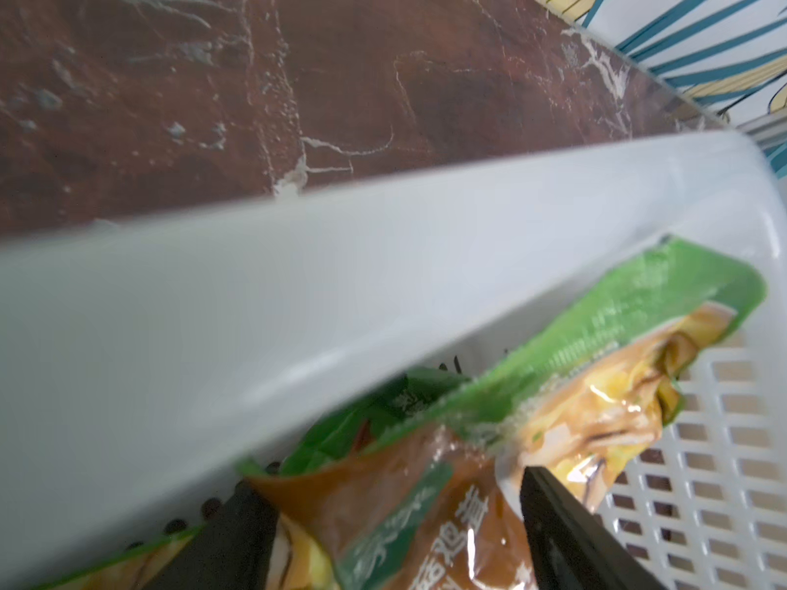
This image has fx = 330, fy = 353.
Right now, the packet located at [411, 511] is 0.5 in from the gripper tips.
